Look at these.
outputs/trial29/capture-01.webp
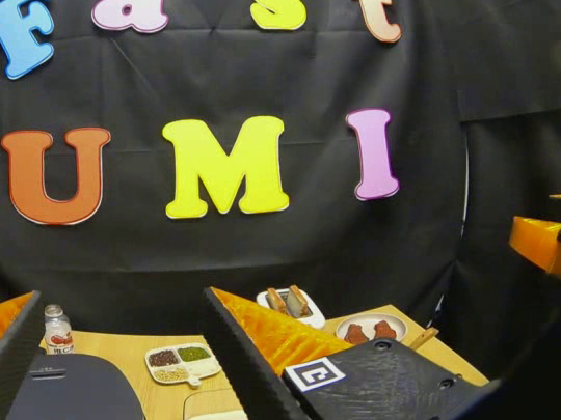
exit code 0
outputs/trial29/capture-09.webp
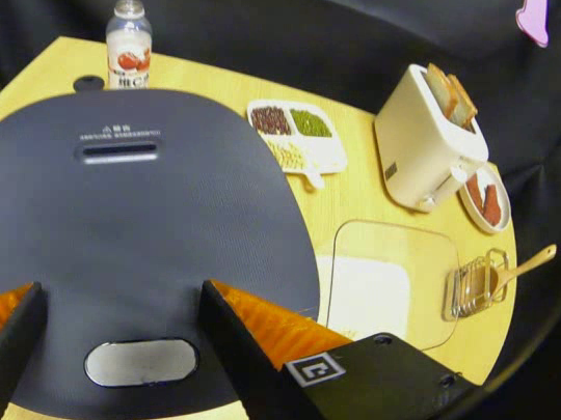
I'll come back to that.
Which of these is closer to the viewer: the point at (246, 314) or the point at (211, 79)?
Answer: Looks like the point at (246, 314).
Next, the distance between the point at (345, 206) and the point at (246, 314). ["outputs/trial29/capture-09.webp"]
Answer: About 12.6 in, straight-line.
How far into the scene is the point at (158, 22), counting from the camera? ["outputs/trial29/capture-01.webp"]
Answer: I'd estimate 29.6 in.
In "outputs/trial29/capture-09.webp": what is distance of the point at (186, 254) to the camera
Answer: 6.7 in or so.
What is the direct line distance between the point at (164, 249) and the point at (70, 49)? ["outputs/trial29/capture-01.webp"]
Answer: Roughly 26.9 in in a straight line.
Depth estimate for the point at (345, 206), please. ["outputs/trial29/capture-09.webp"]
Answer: The depth is 17.2 in.
